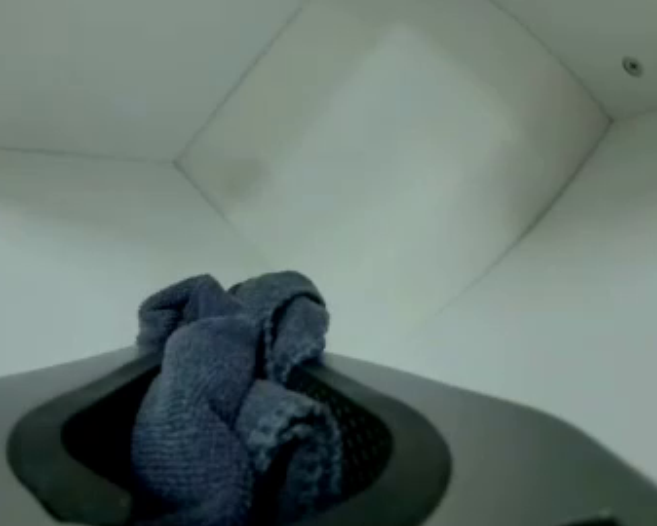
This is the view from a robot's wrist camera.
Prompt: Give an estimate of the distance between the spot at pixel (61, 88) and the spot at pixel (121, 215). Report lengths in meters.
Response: Best guess: 0.083 m.

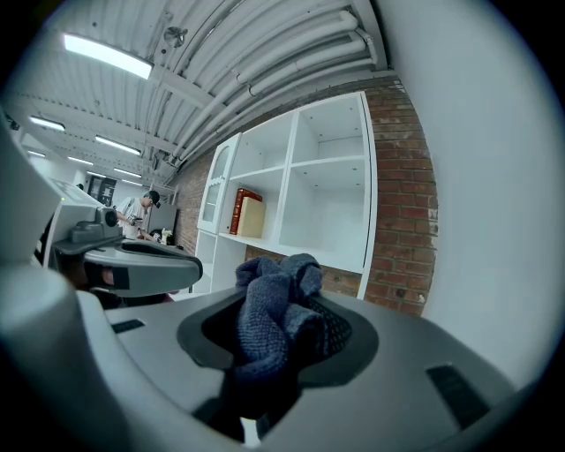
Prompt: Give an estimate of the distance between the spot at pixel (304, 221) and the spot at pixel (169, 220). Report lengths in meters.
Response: Best guess: 2.853 m.

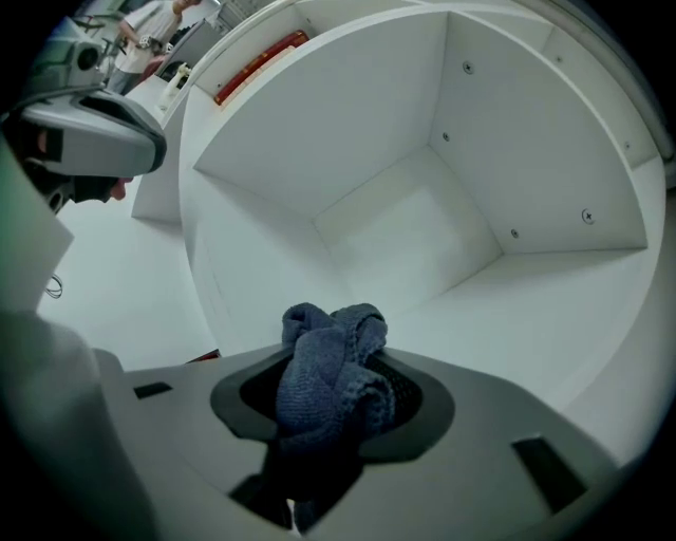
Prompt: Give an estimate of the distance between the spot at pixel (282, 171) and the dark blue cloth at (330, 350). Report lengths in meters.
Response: Best guess: 0.196 m.

